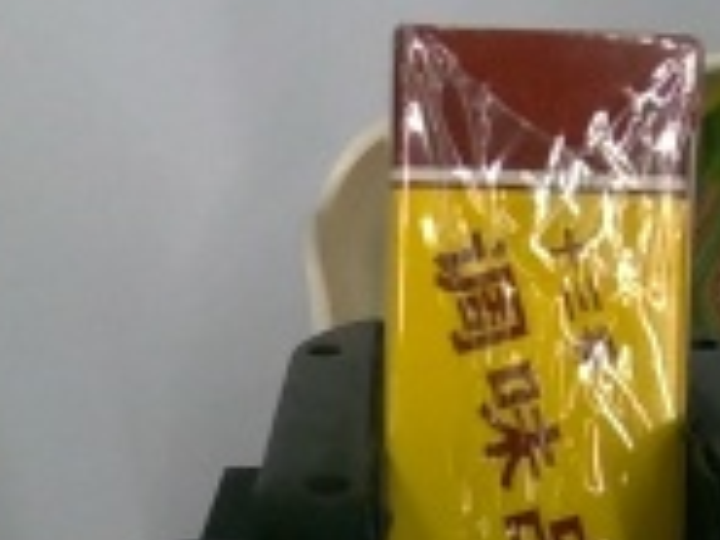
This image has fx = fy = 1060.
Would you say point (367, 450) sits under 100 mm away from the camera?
yes
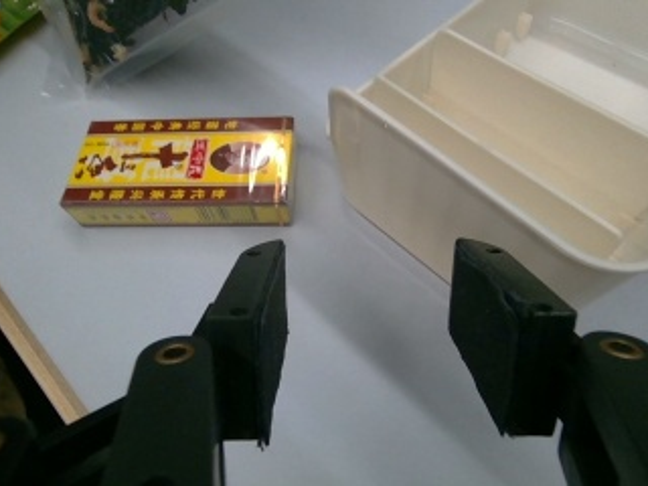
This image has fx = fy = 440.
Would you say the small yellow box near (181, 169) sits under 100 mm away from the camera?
no
